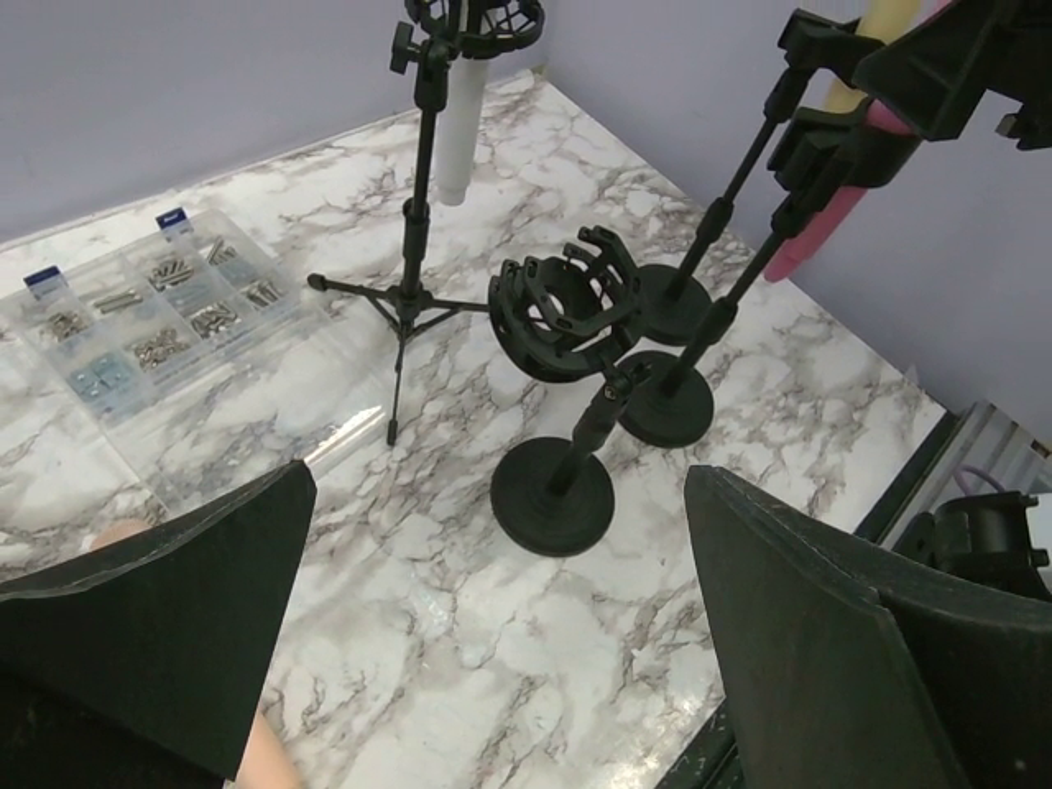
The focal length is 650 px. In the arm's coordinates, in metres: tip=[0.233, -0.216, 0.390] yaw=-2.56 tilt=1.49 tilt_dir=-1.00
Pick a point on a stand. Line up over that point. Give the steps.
Stand: at (406, 299)
Where the gripper would land: (410, 730)
Gap right in the picture ≈ -0.043 m
Gap up in the picture ≈ 0.325 m
Picture right, in the arm's axes = (cos(yaw), sin(yaw)) = (cos(-2.56), sin(-2.56)) = (-0.836, -0.549)
Picture up, in the arm's axes = (-sin(yaw), cos(yaw)) = (0.549, -0.836)
Move = gap right * picture right + gap up * picture up = -0.043 * (-0.836, -0.549) + 0.325 * (0.549, -0.836) = (0.214, -0.248) m
Goal = tip + move = (0.233, -0.216) + (0.214, -0.248) = (0.447, -0.464) m
Length of the move = sqrt(0.214^2 + (-0.248)^2) = 0.328 m
Lined up already (within 0.02 m)? 0.328 >= 0.02, so no
